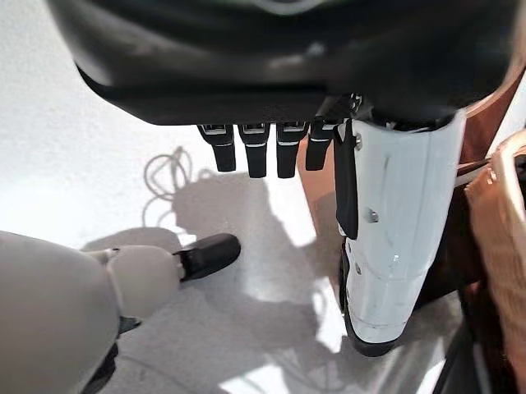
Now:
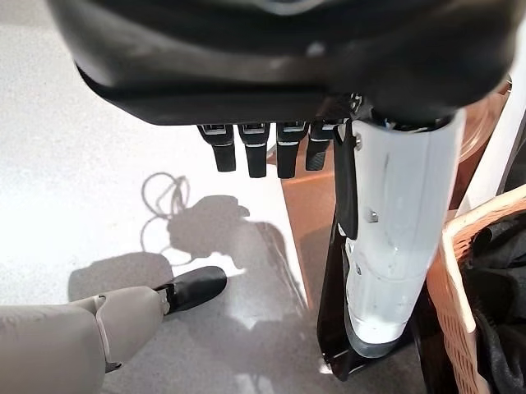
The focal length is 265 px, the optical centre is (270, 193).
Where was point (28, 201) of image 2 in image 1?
[27, 174]
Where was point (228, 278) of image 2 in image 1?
[242, 245]
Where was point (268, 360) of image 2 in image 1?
[288, 323]
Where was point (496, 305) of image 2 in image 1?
out of view
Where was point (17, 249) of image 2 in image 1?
[21, 223]
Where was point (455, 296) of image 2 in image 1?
[512, 226]
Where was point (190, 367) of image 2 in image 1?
[209, 333]
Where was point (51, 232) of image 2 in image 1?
[54, 205]
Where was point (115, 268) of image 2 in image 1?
[125, 239]
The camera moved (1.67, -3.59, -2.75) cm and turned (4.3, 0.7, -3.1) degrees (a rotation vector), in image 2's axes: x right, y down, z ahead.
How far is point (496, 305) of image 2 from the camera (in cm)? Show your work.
In image 1: out of view, so can't triangulate
Depth ≈ 23.1 cm
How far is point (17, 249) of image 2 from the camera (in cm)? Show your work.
In image 1: (21, 223)
Lens distortion: small
Without the rotation = (21, 223) rotated by (-4.3, -0.7, 3.1) degrees = (11, 230)
Shift in y = 230 − 249 = -19 px
Pixels from centre = 230 − 193 = 37 px
Depth = (focal length × move down − pixels from centre × move ahead) ÷ shift = (265 × (-3.59) − 37 × (-2.75)) ÷ (-19) = (-951.35 − (-101.75)) ÷ (-19) = -849.6 ÷ (-19) = 44.7 cm
